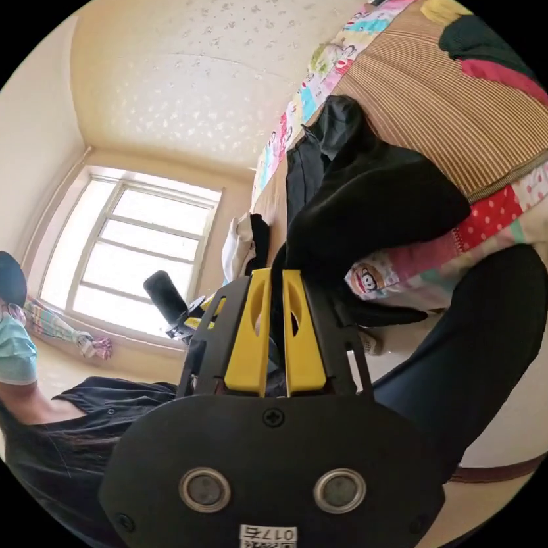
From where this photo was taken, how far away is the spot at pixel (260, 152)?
Estimated at 1988 millimeters.
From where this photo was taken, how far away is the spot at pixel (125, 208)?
Estimated at 2027 millimeters.
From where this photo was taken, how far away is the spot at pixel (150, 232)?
Estimated at 2088 millimeters.
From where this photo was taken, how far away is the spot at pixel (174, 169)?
Estimated at 2119 millimeters.
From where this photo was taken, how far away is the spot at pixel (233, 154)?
Estimated at 2044 millimeters.
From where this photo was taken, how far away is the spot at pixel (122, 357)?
Estimated at 1487 millimeters.
